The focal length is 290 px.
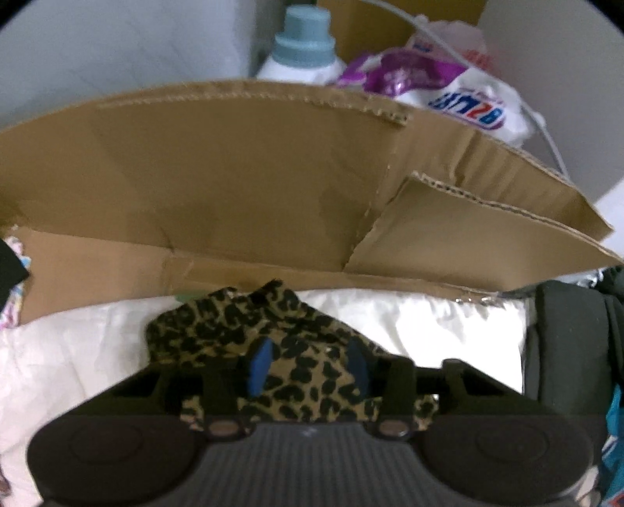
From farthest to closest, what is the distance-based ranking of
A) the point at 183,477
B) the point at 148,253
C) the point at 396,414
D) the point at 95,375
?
the point at 148,253
the point at 95,375
the point at 396,414
the point at 183,477

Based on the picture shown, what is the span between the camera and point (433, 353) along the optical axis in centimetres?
25.3

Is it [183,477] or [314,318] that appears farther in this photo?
[314,318]

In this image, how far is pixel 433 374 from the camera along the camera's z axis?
0.09m

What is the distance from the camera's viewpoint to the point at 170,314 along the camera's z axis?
0.24m

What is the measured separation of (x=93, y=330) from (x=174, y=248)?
0.13 meters

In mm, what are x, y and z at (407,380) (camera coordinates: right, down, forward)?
(30, 34, 81)

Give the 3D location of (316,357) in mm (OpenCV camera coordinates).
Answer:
(6, 76, 237)

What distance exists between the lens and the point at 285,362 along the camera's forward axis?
0.761ft

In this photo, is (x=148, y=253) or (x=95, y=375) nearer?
(x=95, y=375)

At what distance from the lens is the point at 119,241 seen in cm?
30.4

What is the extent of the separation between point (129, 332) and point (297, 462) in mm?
264

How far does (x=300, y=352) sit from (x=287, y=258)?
9.5 centimetres

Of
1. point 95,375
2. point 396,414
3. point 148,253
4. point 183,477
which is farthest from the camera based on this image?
point 148,253

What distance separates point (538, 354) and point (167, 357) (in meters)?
0.41

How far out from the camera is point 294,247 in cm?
26.3

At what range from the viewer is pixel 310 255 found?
27.3cm

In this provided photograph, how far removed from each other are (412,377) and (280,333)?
0.17m

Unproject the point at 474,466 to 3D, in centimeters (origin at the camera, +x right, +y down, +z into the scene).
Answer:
(3.2, 3.9, 4.0)

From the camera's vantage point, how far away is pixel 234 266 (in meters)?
0.29

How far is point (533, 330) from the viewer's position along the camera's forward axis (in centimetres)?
27.4

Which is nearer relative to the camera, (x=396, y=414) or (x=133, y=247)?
(x=396, y=414)

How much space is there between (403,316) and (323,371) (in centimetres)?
9.3
